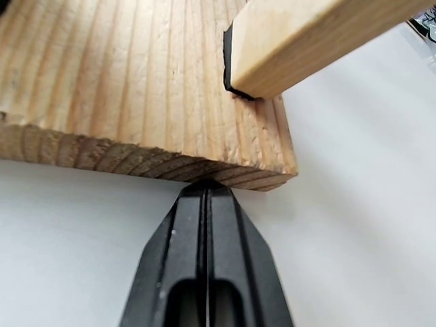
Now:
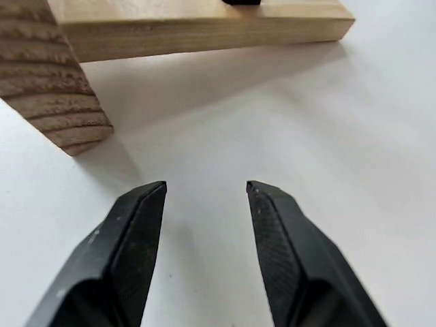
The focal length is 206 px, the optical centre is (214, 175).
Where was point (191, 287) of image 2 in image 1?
out of view
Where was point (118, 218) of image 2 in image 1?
on the gripper
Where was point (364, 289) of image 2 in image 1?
on the gripper
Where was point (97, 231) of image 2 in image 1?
on the gripper
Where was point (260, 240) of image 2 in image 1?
on the gripper
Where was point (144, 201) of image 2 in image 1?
on the gripper
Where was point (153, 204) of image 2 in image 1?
on the gripper
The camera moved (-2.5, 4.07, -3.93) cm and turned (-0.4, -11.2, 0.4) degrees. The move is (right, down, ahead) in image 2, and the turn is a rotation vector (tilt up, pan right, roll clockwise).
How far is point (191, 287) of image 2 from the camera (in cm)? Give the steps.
Match in image 1: out of view, so can't triangulate
Depth by eye ≈ 10.1 cm
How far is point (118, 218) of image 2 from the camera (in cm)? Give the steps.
Match in image 1: it moves with the camera, so can't triangulate
Depth by eye ≈ 6.5 cm
